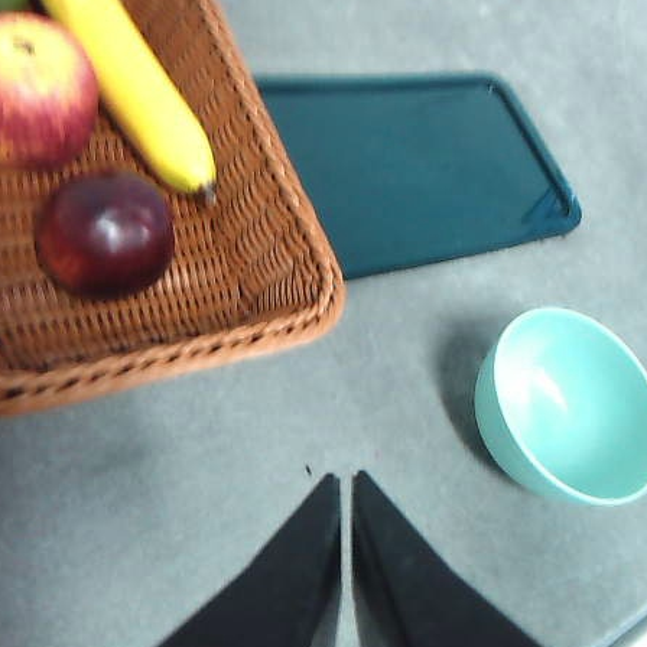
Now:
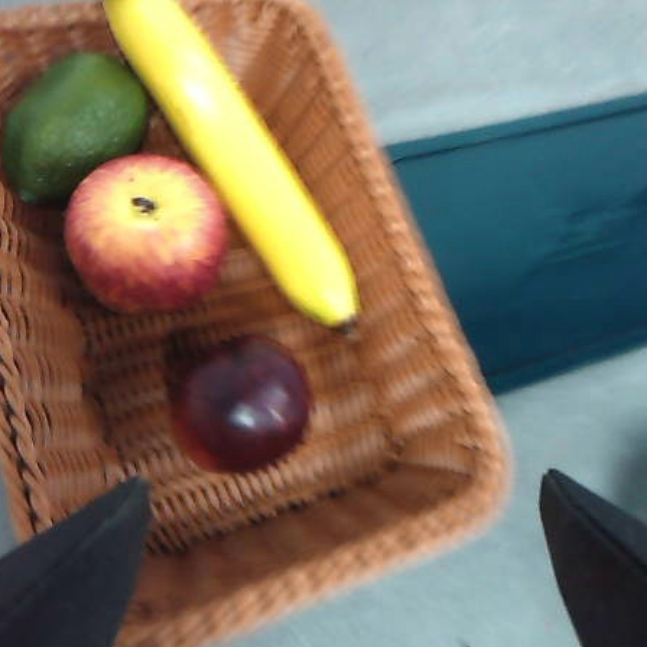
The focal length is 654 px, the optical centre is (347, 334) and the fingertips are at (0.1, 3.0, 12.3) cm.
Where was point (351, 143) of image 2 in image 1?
[217, 44]
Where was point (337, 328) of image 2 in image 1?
[197, 193]
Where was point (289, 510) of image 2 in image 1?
[151, 343]
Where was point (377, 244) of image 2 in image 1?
[237, 127]
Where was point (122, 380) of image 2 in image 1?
out of view
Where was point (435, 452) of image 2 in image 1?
[282, 292]
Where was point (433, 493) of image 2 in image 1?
[279, 314]
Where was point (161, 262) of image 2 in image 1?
[37, 93]
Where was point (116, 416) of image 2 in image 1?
out of view
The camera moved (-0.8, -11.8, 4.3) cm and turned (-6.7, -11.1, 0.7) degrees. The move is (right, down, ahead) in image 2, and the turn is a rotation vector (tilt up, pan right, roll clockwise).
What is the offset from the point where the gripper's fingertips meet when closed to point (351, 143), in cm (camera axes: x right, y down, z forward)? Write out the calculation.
In image 1: (217, 44)
Lens distortion: small
Without the rotation = (217, 44) rotated by (6.7, 11.1, -0.7) degrees = (337, -45)
Disparity in y = -45 − 143 = -188 px
Pixels from centre = -45 − 334 = -379 px
Depth = (focal length × move down − pixels from centre × move ahead) / disparity = (654 × (-11.8) − (-379) × 4.3) / (-188) = (-7717.2 − (-1629.7)) / (-188) = -6087.5 / (-188) = 32.4 cm
Right of the camera = (x − centre x) × depth / focal length = (351 − 347) × 32.4 / 654 = 0.2 cm
Down from the camera = (y − centre y) × depth / focal length = (143 − 334) × 32.4 / 654 = -9.5 cm
Offset = (right, down, depth) − fingertips = (0.2, -9.5, 32.4) − (0.1, 3.0, 12.3) = (0.1, -12.5, 20.1) cm
Would closing now pinch that exact spot? no
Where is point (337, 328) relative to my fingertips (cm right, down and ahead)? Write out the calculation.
In image 1: (197, 193)
Lens distortion: small
Without the rotation = (197, 193) rotated by (6.7, 11.1, -0.7) degrees = (322, 116)
Disparity in y = 116 − 328 = -212 px
Pixels from centre = 116 − 334 = -218 px
Depth = (focal length × move down − pixels from centre × move ahead) / disparity = (654 × (-11.8) − (-218) × 4.3) / (-212) = (-7717.2 − (-937.4)) / (-212) = -6779.8 / (-212) = 32.0 cm
Right of the camera = (x − centre x) × depth / focal length = (337 − 347) × 32.0 / 654 = -0.5 cm
Down from the camera = (y − centre y) × depth / focal length = (328 − 334) × 32.0 / 654 = -0.3 cm
Offset = (right, down, depth) − fingertips = (-0.5, -0.3, 32.0) − (0.1, 3.0, 12.3) = (-0.6, -3.3, 19.7) cm
Would closing now pinch that exact spot? no
